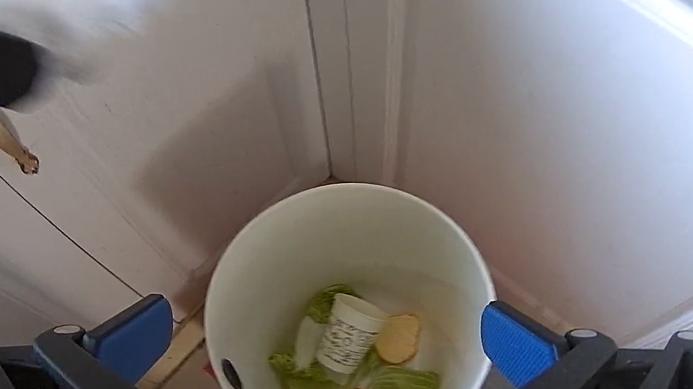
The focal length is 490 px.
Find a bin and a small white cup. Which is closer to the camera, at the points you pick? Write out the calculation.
Bin: pixel (408, 219), depth ≈ 44.3 cm
Small white cup: pixel (351, 332), depth ≈ 55.9 cm
Compare the depths: 44.3 < 55.9
Answer: bin
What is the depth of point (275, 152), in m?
0.695
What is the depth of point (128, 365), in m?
0.097
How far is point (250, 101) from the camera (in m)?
0.583
